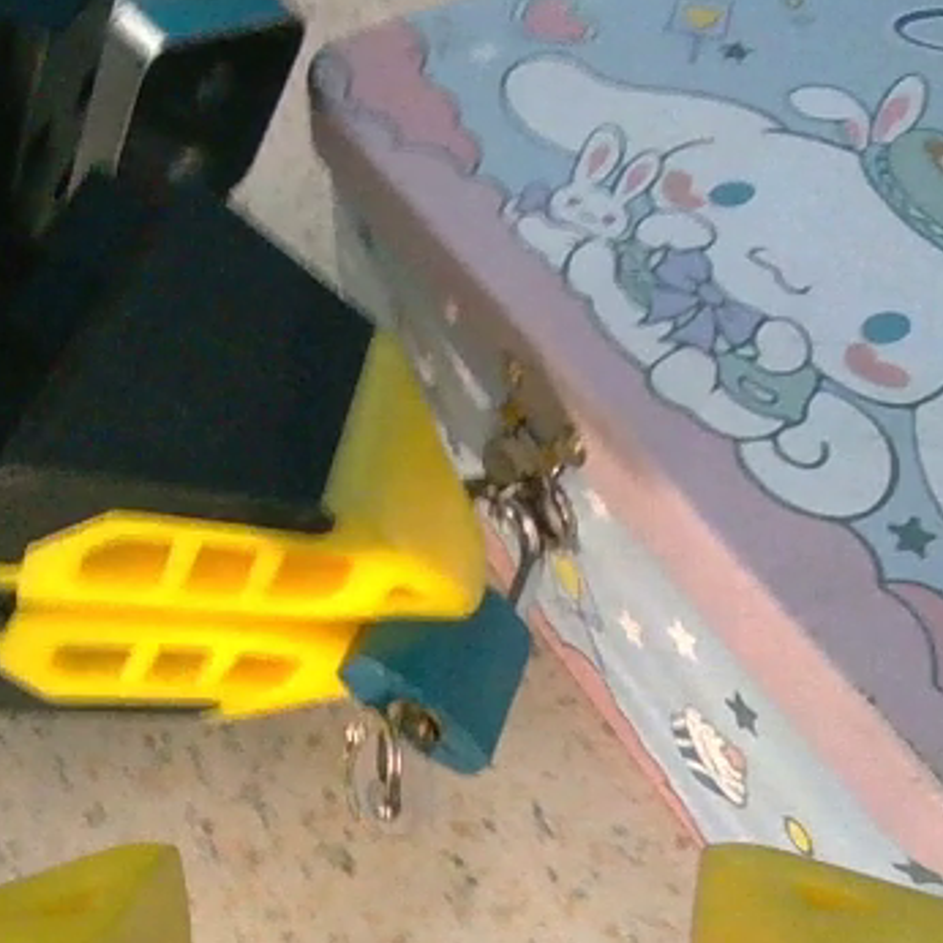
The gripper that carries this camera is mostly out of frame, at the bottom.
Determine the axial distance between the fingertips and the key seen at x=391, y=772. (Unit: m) about 0.080 m
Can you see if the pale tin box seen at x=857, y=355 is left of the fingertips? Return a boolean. false
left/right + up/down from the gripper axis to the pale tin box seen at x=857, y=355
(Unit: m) 0.061 m right, 0.023 m up
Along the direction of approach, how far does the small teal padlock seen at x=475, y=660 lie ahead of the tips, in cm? about 5.7 cm
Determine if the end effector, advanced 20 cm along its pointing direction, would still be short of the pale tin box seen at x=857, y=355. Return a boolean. false
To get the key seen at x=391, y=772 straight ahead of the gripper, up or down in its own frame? down
